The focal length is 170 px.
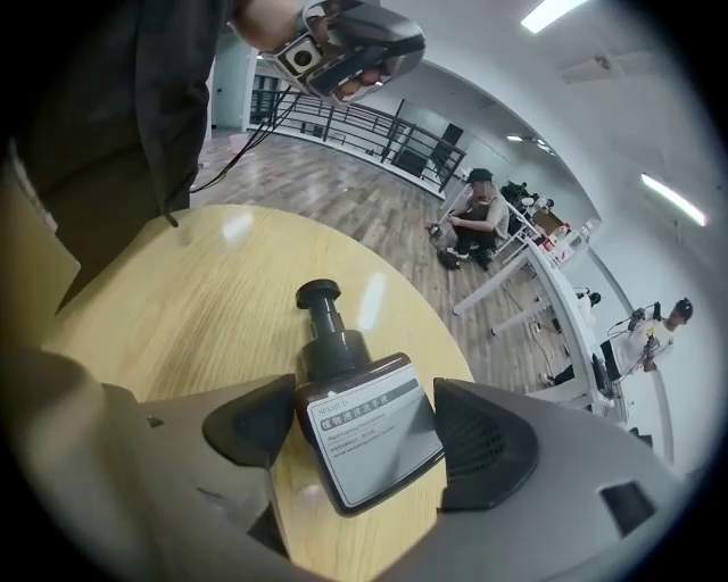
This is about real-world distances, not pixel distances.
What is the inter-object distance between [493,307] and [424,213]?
1.762 metres

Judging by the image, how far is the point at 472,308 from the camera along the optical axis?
1.626 meters

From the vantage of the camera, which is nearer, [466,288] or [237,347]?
[237,347]

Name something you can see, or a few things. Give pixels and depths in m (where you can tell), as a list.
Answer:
- round yellow table (206, 296): 0.161 m
- dark brown pump bottle (352, 385)

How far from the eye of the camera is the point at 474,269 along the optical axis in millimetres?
2123

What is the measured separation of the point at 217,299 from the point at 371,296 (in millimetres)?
193

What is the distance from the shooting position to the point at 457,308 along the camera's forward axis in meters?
1.441

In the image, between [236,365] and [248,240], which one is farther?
[248,240]

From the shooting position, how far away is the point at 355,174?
104.63 inches

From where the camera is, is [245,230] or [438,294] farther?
[438,294]

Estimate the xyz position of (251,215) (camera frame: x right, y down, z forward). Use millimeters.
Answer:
(-184, -123, 250)

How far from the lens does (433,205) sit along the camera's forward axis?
3043 millimetres

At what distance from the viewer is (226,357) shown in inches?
5.45

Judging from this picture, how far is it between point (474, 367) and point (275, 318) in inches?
62.46

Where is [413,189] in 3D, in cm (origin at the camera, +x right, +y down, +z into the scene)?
(106.5, -203.0, 318.1)

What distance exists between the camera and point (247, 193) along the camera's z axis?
5.016 ft

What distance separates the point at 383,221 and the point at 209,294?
2057 mm

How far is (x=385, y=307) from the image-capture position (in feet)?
0.774
